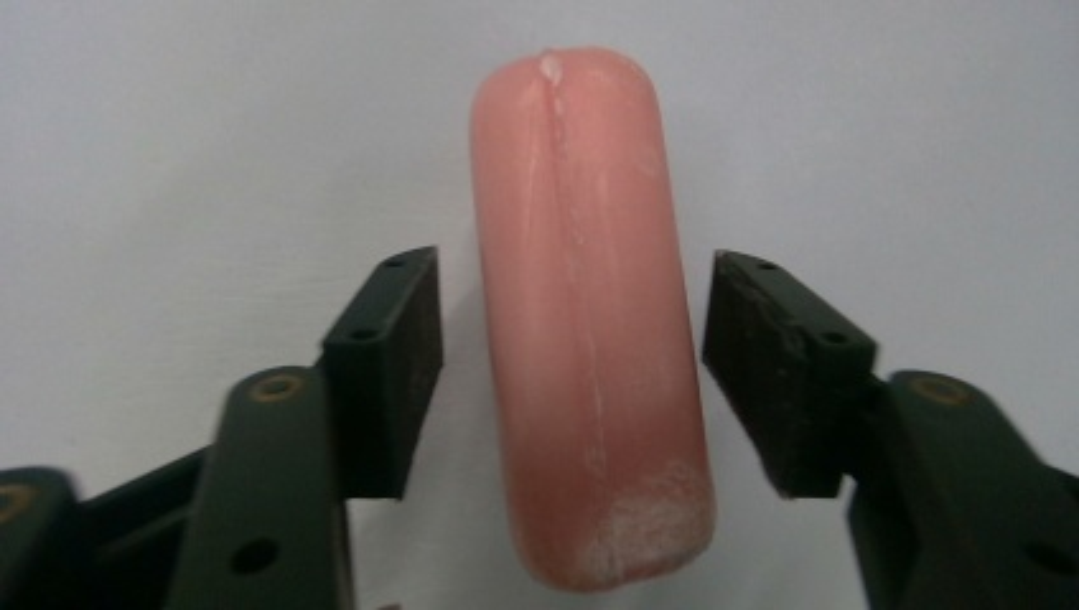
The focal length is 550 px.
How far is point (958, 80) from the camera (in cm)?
14.1
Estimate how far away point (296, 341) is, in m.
0.126
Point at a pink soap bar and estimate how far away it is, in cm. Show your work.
Pixel: (604, 453)
Edges: (490, 332), (687, 305)
Span in pixels = sqrt((687 - 490)^2 + (332 - 305)^2) = 199 px
Actual span ≈ 2.9 cm
Depth = focal length * actual span / span in pixels = 550 * 2.9 / 199 = 8.0 cm
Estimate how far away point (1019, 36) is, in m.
0.143
